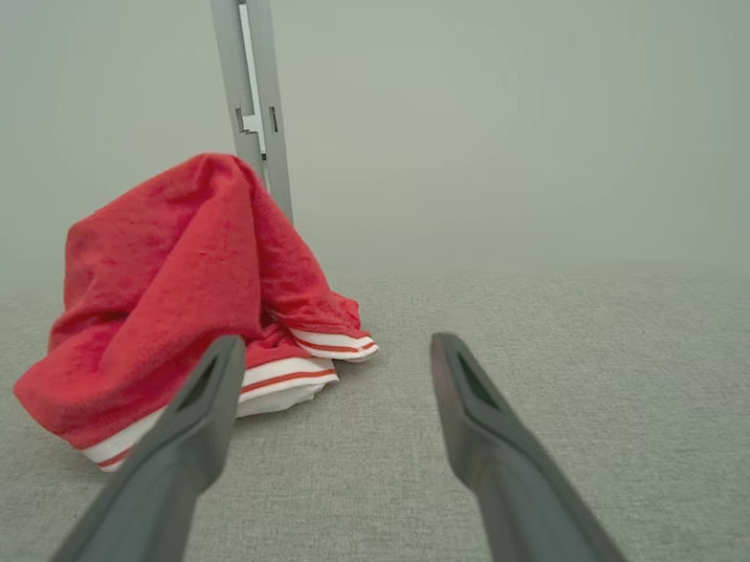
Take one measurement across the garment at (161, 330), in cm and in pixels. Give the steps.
True size ~ 17.3 cm
Edges: (29, 411), (303, 244)
Apparent size = sqrt((303 - 29)**2 + (411 - 244)**2) = 321 px
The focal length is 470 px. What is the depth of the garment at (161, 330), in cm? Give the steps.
Depth = focal length * true size / apparent size = 470 * 17.3 / 321 = 25.3 cm
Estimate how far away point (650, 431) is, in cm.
26.3
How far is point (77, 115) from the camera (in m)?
0.733
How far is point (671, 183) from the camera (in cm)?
69.8
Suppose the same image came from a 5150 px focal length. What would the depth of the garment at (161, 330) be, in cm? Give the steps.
Depth = focal length * true size / apparent size = 5150 * 17.3 / 321 = 277.6 cm
